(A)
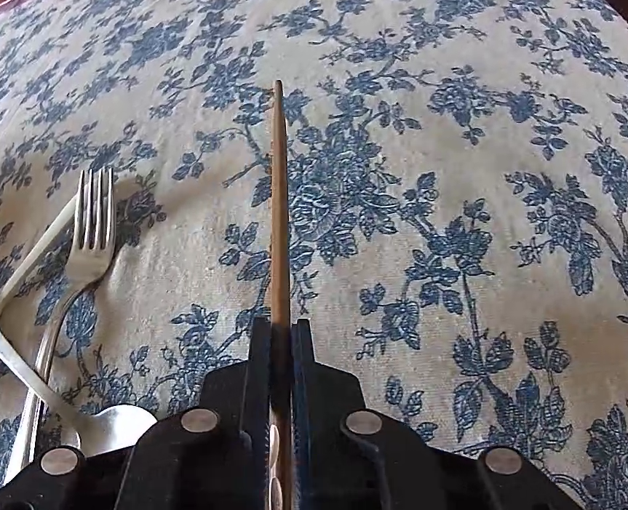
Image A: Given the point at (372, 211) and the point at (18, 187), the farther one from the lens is the point at (18, 187).
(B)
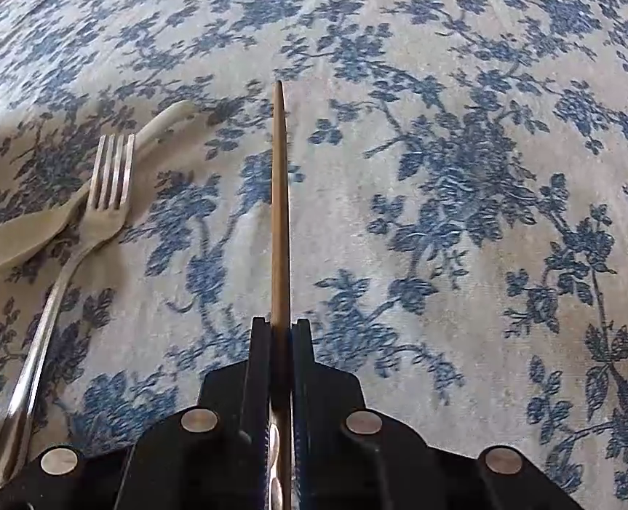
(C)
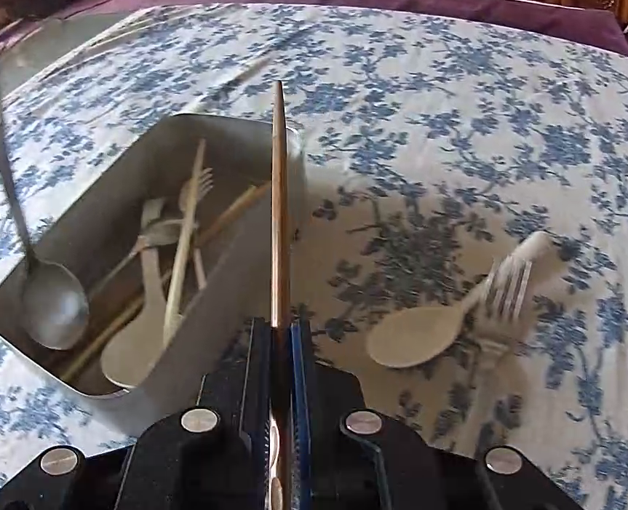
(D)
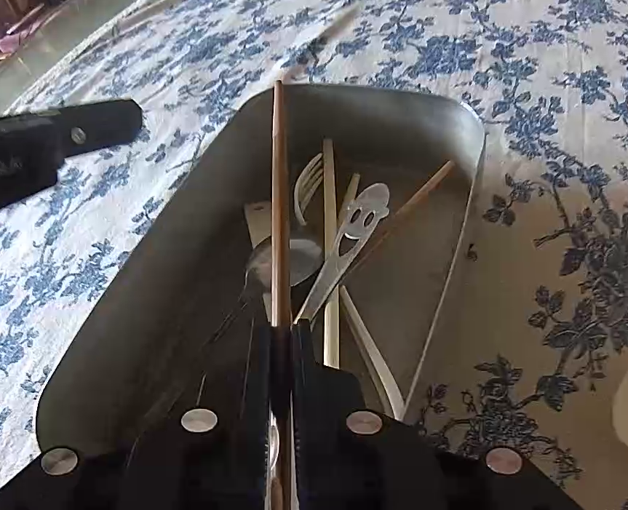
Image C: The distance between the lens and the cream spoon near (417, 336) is 24 centimeters.
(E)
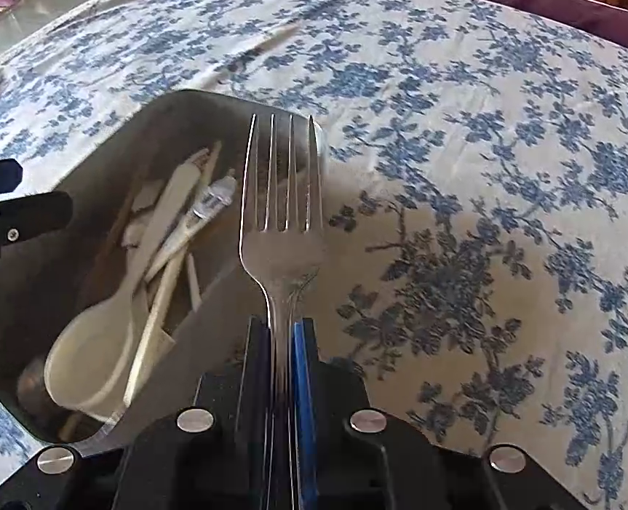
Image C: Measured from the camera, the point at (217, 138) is 32 centimeters away.
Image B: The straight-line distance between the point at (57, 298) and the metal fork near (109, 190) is 6 centimeters.
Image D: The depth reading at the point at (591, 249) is 19 centimeters.
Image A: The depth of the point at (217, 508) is 7 centimeters.
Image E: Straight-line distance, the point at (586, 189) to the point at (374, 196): 16 centimeters.
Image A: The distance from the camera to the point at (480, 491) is 7 centimeters.
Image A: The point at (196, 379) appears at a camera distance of 15 centimeters.
